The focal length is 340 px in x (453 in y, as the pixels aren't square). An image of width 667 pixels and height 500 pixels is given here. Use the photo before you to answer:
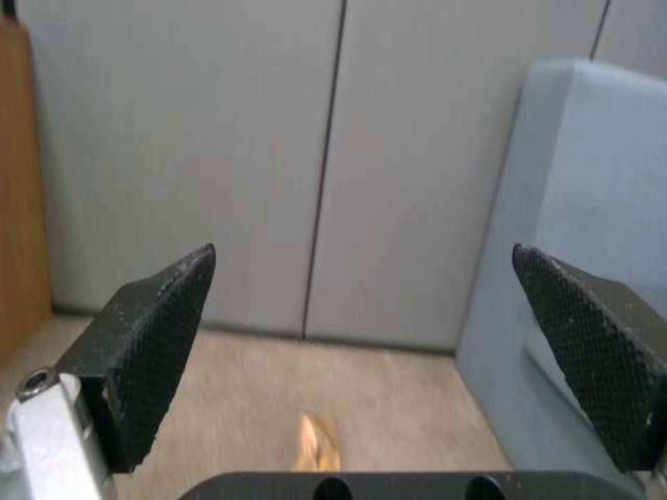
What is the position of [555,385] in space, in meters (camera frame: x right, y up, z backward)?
(0.335, -0.155, -0.505)

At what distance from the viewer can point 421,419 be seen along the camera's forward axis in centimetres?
69.0

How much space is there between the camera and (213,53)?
607mm

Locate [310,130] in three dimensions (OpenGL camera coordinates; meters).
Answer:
(-0.045, 0.173, -0.667)

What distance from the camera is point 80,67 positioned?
0.595 metres

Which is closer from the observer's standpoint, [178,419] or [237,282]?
[178,419]

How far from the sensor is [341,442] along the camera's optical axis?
0.608 m

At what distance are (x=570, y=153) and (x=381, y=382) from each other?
0.492 metres

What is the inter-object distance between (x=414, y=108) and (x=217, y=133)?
0.386 metres

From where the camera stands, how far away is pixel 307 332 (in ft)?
2.713

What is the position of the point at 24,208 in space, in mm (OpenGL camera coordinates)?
(-563, 54, -613)

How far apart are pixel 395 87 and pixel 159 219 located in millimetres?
519

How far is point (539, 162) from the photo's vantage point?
1.990ft

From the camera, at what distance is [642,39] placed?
0.656 meters

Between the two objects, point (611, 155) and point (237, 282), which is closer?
point (611, 155)

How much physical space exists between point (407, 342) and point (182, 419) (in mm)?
534

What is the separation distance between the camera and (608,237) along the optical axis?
0.577m

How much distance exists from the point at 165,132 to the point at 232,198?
0.500ft

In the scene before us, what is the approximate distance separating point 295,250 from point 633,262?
2.085 ft

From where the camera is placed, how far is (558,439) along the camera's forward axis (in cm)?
49.5

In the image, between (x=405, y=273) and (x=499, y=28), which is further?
(x=405, y=273)
